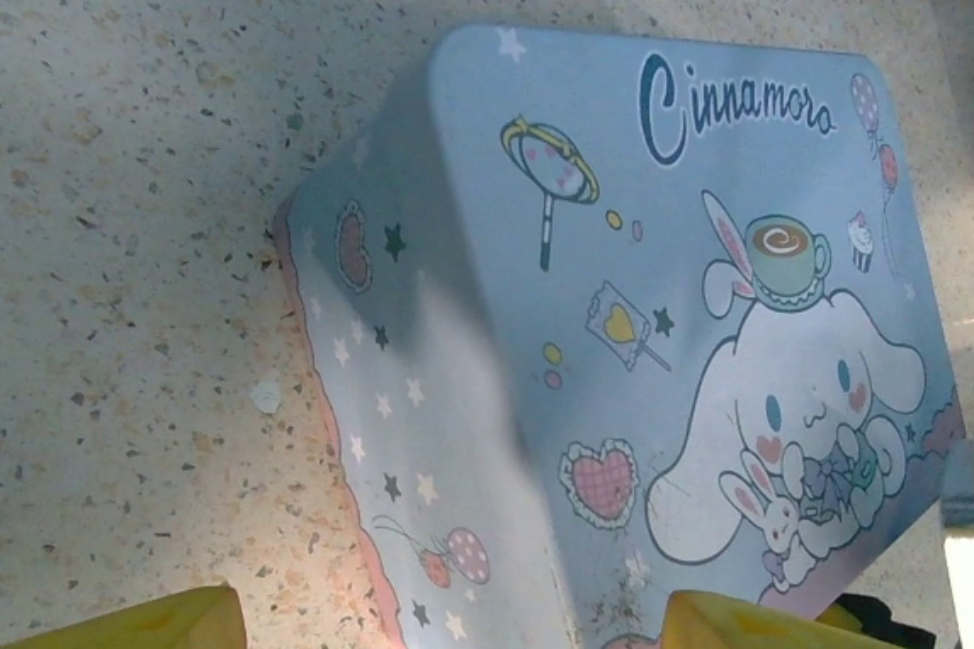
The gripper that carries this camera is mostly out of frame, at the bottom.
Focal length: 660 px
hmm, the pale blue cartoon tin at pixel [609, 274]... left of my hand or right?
right
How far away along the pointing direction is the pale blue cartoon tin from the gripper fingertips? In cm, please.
4.9
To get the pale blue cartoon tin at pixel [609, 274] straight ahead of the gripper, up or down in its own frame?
up
